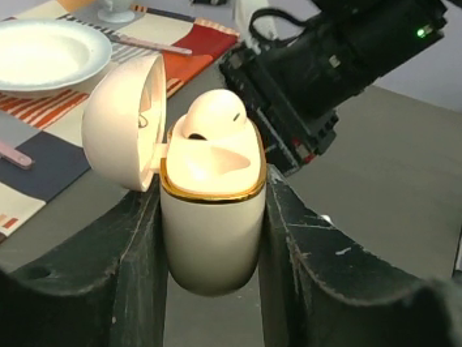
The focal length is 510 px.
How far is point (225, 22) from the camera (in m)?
0.90
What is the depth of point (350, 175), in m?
0.58
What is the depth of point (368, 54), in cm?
33.2
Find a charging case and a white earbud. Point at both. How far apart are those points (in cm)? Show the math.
Charging case: pixel (213, 181), depth ≈ 10.1 cm
White earbud: pixel (217, 116), depth ≈ 11.5 cm
Offset in the image plane ≈ 1.3 cm
Depth offset = 11.5 − 10.1 = 1.4 cm
Distance = √(offset in the image plane² + depth offset²) = √(1.3² + 1.4²) = 1.9 cm
